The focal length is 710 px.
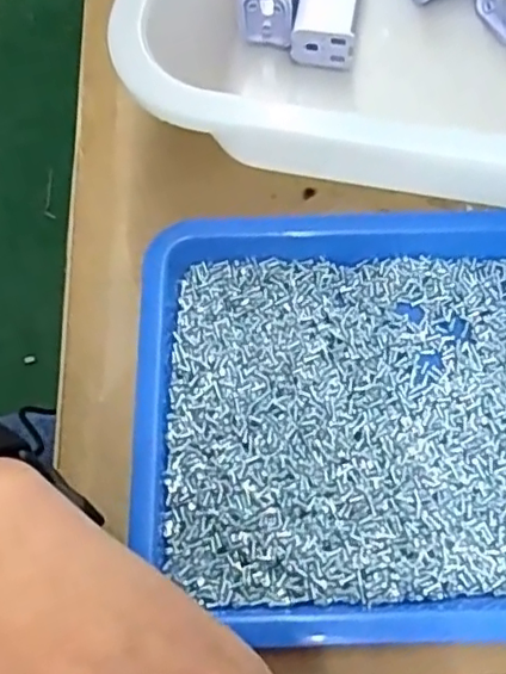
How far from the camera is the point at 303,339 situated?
1.031ft

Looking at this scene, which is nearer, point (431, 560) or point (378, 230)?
point (431, 560)

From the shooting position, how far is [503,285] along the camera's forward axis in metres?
0.324

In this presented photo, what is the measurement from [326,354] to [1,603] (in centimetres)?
17.0

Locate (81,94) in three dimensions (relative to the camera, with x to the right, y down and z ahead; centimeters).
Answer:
(-9.3, -13.1, 38.0)

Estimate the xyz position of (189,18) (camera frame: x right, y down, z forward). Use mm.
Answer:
(-33, -163, 355)

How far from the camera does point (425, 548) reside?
0.919ft

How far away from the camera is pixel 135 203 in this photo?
1.172 feet

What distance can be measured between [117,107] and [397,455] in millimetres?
227

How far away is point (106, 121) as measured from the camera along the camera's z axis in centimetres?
37.3

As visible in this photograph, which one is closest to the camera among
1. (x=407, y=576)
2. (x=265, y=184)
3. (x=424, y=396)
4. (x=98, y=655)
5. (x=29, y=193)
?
(x=98, y=655)

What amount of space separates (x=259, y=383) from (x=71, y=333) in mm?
92

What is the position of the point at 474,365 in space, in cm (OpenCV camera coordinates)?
(9.8, 1.3, 31.2)

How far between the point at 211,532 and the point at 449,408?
4.43 inches

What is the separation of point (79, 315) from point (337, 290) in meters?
0.120

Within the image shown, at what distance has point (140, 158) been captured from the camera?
36.6 centimetres

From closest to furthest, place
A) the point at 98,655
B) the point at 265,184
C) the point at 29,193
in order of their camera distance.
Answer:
the point at 98,655 → the point at 265,184 → the point at 29,193

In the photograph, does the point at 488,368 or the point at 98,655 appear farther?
the point at 488,368

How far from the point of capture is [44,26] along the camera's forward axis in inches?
54.87

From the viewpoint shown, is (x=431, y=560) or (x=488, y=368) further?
(x=488, y=368)

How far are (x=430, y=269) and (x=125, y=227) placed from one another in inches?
5.90

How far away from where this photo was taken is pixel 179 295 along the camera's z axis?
12.69 inches

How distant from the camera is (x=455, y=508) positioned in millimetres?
287
